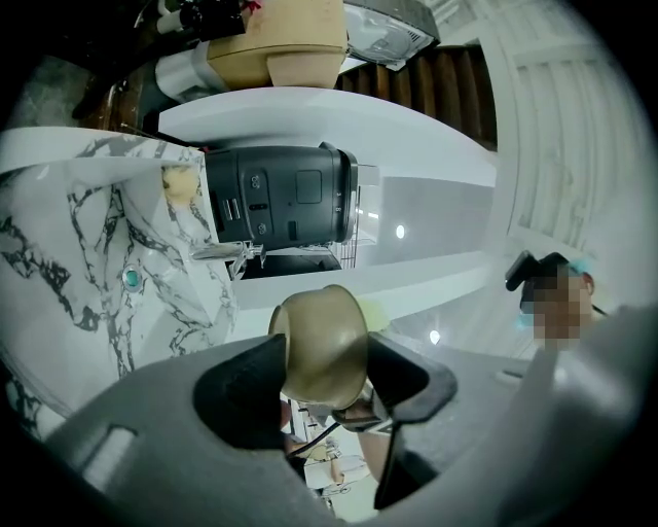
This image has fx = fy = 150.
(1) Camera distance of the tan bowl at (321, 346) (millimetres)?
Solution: Its depth is about 83 mm.
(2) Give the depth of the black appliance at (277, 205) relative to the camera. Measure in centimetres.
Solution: Maybe 70.6 cm.
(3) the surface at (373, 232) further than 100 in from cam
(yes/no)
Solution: Yes.
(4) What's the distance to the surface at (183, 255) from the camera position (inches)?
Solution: I'd say 10.0 in.
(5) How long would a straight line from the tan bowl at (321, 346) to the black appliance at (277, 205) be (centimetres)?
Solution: Approximately 73.7 cm.
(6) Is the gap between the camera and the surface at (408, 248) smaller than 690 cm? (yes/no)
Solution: Yes.
